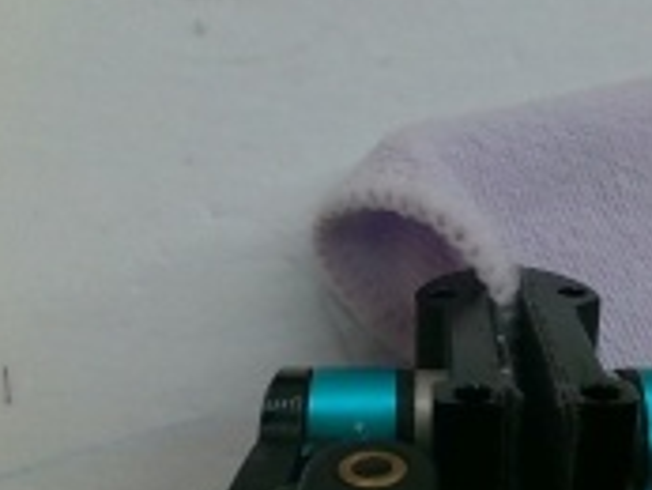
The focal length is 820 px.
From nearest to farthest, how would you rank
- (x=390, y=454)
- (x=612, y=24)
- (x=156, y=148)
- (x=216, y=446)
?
(x=390, y=454)
(x=216, y=446)
(x=156, y=148)
(x=612, y=24)

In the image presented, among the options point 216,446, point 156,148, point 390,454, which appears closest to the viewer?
point 390,454

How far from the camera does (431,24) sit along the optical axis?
156 millimetres

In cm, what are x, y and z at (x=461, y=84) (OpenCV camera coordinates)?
(2.5, -2.9, 14.7)

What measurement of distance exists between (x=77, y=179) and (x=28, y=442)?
0.138ft

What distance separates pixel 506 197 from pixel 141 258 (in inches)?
2.13

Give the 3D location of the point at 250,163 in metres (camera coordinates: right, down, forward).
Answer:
(-0.011, -0.013, 0.133)

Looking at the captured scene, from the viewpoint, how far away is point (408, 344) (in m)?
0.097

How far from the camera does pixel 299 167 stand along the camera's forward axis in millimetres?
133

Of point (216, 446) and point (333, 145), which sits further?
point (333, 145)

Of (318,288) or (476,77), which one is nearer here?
(318,288)

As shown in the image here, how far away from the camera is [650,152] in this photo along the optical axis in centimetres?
13.2

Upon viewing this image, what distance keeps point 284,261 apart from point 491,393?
0.050 m

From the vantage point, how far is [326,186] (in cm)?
12.8

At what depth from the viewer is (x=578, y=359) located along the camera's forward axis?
0.080 m

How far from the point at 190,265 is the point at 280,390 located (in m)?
0.042

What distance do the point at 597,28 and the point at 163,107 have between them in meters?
0.085

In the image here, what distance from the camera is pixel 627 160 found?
13.0cm

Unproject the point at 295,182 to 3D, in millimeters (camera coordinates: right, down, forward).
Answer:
(-4, -10, 132)

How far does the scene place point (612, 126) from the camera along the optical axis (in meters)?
0.137

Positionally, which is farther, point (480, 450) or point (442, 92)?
point (442, 92)

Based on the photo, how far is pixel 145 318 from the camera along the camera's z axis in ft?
0.379
